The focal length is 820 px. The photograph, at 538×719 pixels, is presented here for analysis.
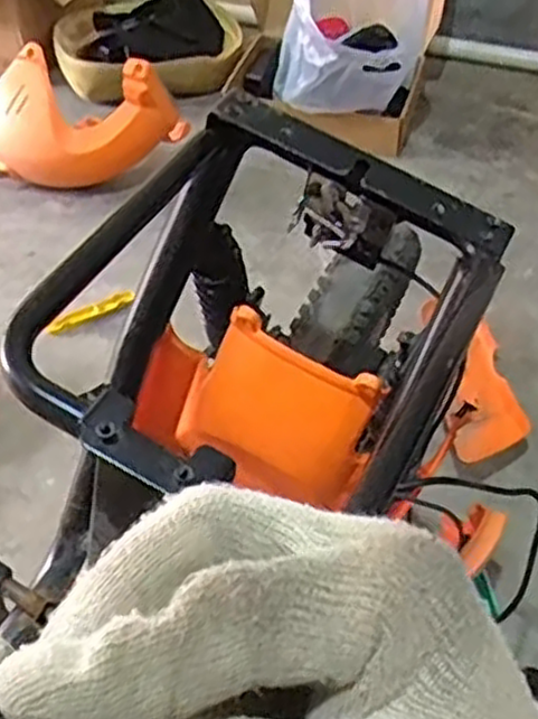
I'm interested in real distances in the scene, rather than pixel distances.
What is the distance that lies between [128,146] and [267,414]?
98.3 cm

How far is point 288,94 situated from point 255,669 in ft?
5.147

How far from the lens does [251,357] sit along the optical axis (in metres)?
0.617

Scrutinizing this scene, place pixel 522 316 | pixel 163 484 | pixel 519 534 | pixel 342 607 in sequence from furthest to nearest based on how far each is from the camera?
pixel 522 316 → pixel 519 534 → pixel 163 484 → pixel 342 607

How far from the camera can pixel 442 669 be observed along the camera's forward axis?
6.83 inches

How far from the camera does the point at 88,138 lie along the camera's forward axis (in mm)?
1459

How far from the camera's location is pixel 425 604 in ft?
0.573

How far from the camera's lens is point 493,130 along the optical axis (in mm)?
1698

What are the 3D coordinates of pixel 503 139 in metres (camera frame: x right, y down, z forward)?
(0.481, -0.449, 1.688)

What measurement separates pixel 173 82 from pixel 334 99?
380mm

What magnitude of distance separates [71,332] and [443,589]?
116.5cm

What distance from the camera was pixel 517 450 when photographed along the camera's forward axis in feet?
3.545

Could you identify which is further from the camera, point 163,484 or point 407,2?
point 407,2

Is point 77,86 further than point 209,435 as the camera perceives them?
Yes

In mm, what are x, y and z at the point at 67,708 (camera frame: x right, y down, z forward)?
(-38, 65, 150)

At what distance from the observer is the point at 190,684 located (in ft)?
0.524

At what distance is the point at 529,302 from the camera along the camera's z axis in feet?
4.338

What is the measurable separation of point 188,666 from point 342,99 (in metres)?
1.485

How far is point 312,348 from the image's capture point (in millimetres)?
765

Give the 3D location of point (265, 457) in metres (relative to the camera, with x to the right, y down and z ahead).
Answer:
(-0.003, 0.079, 0.655)

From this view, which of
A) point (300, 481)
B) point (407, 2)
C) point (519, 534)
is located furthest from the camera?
point (407, 2)

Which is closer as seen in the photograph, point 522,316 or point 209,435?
point 209,435

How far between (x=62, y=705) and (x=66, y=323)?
3.931 feet
